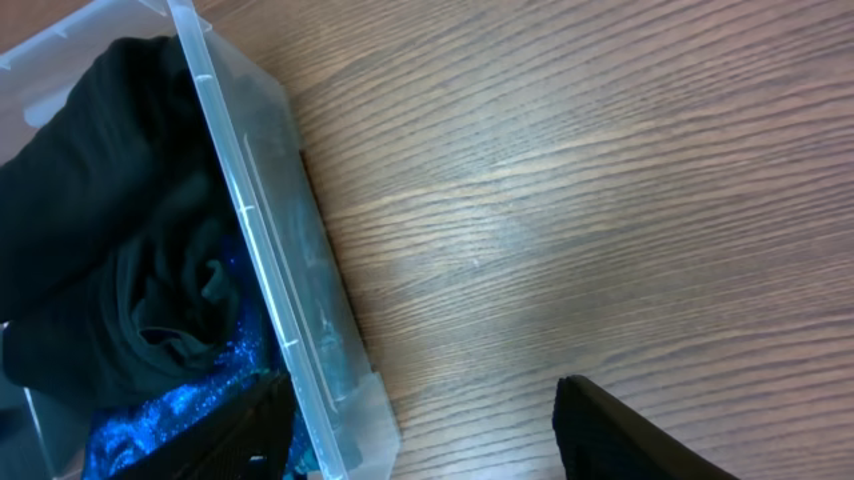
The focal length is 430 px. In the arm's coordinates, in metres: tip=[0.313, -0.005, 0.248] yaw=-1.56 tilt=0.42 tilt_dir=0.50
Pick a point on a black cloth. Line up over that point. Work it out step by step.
Black cloth: pixel (120, 299)
Spot straight below the gripper: (492, 263)
Error right in the image ≈ -0.203 m
Error up in the image ≈ -0.010 m
Image right, in the arm's axes = (cos(yaw), sin(yaw)) = (cos(-1.56), sin(-1.56)) = (0.011, -1.000)
Image up, in the arm's axes = (-sin(yaw), cos(yaw)) = (1.000, 0.011)
Move = error right · image right + error up · image up = -0.203 · (0.011, -1.000) + (-0.010) · (1.000, 0.011) = (-0.012, 0.203) m
Target = tip + move = (0.313, -0.005) + (-0.012, 0.203) = (0.301, 0.198) m
Distance to move = √((-0.012)² + 0.203²) = 0.203 m
Lined up before moving (within 0.02 m)? 0.203 ≥ 0.02, so no
